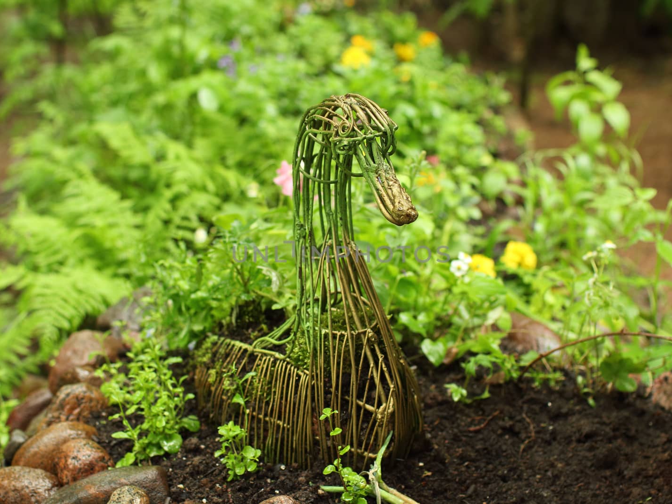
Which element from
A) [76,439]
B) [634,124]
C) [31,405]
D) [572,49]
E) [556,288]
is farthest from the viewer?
[572,49]

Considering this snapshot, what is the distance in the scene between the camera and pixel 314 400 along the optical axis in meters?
1.86

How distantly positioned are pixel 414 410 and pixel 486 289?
56 cm

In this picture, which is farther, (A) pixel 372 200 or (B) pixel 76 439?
(A) pixel 372 200

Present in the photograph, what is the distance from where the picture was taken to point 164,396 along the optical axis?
6.66 feet

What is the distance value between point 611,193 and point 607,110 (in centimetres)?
111

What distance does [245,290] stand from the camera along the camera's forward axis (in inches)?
85.1

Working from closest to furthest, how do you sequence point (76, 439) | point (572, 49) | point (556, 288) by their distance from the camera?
point (76, 439)
point (556, 288)
point (572, 49)

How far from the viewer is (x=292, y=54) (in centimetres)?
511

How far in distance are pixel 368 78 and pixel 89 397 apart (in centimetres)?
268

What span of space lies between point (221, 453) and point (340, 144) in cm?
102

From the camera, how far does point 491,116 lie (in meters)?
4.99

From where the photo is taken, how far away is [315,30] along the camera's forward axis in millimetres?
5384

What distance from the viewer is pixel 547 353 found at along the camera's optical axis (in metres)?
2.17

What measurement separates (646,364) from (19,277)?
3.08 m

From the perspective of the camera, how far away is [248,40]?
195 inches

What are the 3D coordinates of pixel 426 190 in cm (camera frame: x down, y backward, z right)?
(-31, -315, 45)

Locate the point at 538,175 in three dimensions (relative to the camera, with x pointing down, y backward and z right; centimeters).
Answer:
(-47, -383, 123)

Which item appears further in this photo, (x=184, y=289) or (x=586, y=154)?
(x=586, y=154)

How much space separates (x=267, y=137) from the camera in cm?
371

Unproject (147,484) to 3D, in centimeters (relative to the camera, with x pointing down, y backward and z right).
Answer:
(69, -188, -56)

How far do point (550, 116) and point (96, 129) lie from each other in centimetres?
478

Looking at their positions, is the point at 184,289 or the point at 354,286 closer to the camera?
the point at 354,286
